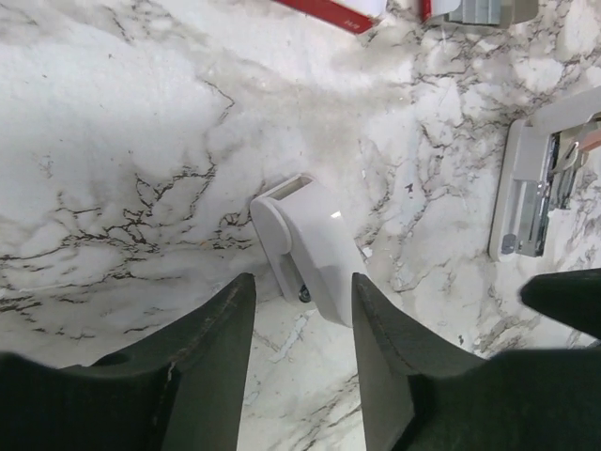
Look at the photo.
**Please tell me the depth of the surface at 284,359 as seen from the camera.**
about 20.2 cm

**Please tell me the depth of the surface at 43,119 as seen from the camera.**
about 13.0 cm

**Please tell me the depth of the surface at 276,414 as seen from the camera.**
about 20.6 cm

**Please tell me the depth of the surface at 185,426 as seen from the camera.**
about 7.5 cm

**Please tell me the depth of the surface at 191,287 as seen from the camera.**
about 16.7 cm

**Please tell me the depth of the surface at 300,21 as seen from the camera.**
about 17.4 cm

**How far away does the surface at 493,274 sit from the point where this was shot?**
about 30.9 cm

